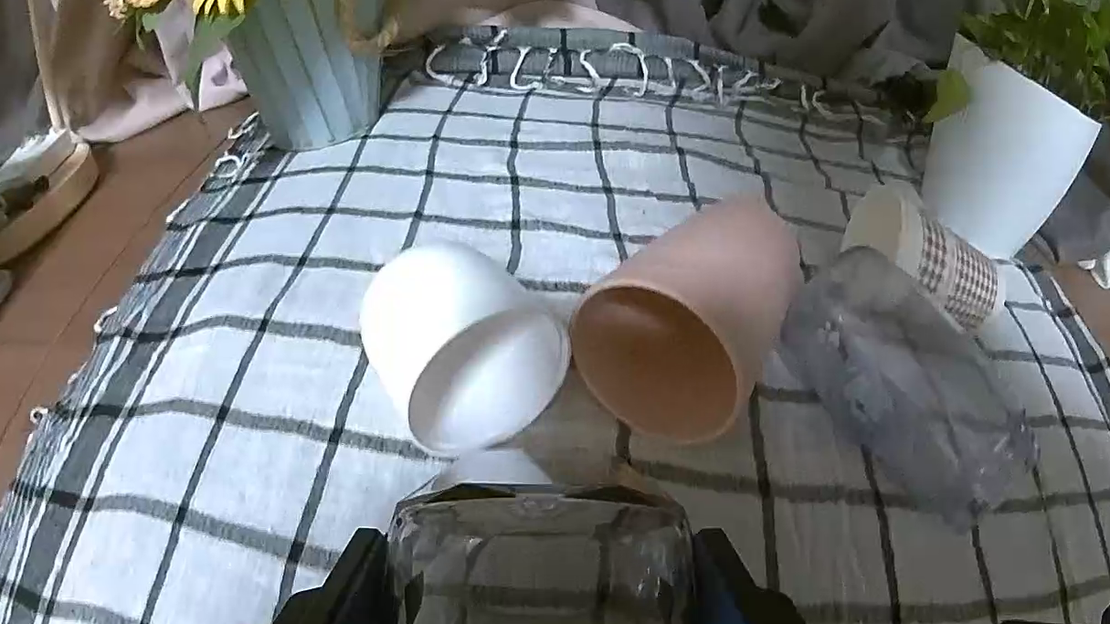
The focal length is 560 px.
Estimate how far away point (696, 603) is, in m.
0.097
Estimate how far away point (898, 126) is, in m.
0.412
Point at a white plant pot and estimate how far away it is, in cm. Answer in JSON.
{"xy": [999, 184], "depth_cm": 29.0}
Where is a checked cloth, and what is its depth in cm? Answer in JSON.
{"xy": [202, 472], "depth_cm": 21.0}
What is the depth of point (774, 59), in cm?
42.5
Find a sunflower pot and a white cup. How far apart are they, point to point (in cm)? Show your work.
Sunflower pot: pixel (303, 47), depth ~ 30.8 cm
White cup: pixel (465, 348), depth ~ 18.1 cm
Gap in the image plane ~ 26.2 cm
Depth gap = 30.8 - 18.1 = 12.7 cm
Straight-line distance = sqrt(gap in the image plane**2 + depth gap**2) = sqrt(26.2**2 + 12.7**2) = 29.1 cm
